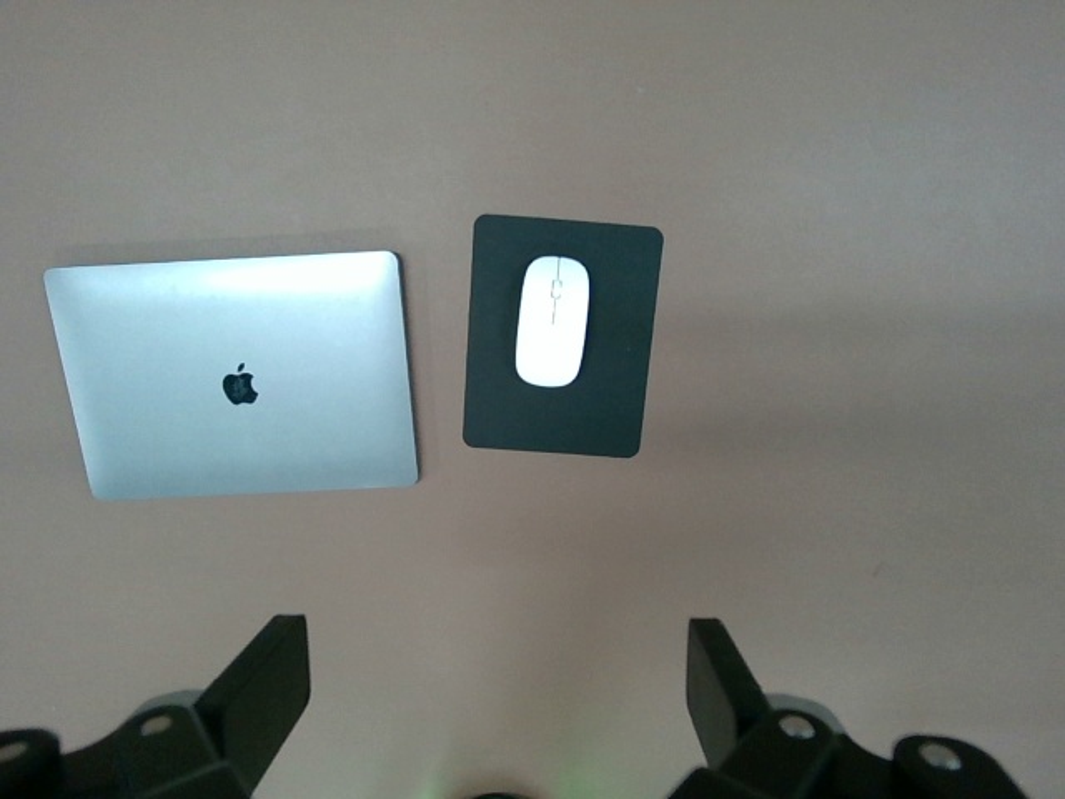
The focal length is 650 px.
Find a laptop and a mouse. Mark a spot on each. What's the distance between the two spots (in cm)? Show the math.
Laptop: at (242, 375), depth ≈ 57.4 cm
Mouse: at (553, 312), depth ≈ 55.0 cm
Offset across the image ≈ 28.2 cm
Depth offset = 57.4 - 55.0 = 2.4 cm
Distance = √(offset across the image² + depth offset²) = √(28.2² + 2.4²) = 28.3 cm
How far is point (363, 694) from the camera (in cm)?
66.0
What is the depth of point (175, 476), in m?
0.597
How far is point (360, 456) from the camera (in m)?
0.595
